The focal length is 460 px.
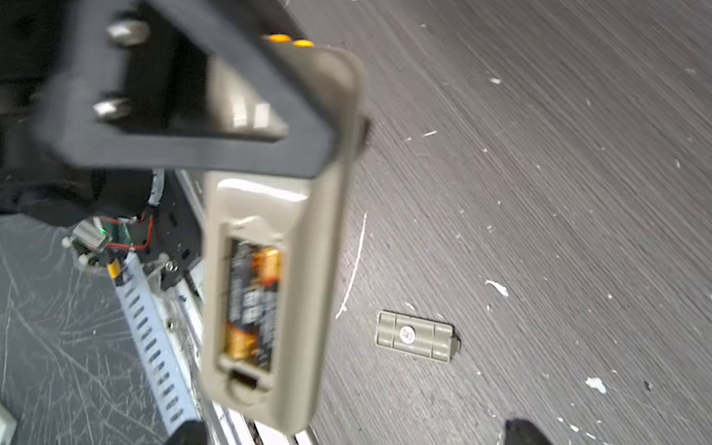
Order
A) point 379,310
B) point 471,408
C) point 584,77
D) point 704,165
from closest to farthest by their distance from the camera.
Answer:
point 704,165 < point 584,77 < point 471,408 < point 379,310

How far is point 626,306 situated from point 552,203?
7.1 cm

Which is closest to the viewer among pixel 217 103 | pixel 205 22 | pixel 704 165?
pixel 205 22

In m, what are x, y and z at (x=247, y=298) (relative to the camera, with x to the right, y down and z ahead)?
(-0.037, 0.024, 0.159)

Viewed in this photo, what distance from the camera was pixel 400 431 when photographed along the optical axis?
1.090ft

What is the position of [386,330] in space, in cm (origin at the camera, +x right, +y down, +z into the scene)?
(2.2, 7.3, 34.0)

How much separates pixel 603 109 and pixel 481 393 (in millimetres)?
190

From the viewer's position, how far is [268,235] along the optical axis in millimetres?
146

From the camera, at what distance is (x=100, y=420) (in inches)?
17.98

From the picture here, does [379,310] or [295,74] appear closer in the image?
[295,74]

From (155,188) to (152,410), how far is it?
0.620ft

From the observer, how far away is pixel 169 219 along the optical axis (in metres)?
0.429

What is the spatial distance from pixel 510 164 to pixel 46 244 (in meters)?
0.502

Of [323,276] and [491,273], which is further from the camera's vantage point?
[491,273]

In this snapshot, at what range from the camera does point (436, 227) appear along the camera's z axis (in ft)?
1.082

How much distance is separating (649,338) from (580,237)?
6.4 centimetres

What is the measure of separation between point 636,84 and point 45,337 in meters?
0.592

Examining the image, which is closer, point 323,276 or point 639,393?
point 323,276

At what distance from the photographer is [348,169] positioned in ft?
0.455

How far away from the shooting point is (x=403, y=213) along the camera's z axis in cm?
34.1

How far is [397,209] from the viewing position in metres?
0.344

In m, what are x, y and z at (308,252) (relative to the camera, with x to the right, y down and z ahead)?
(-0.015, 0.008, 0.146)

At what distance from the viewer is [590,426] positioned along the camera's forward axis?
28.2 cm
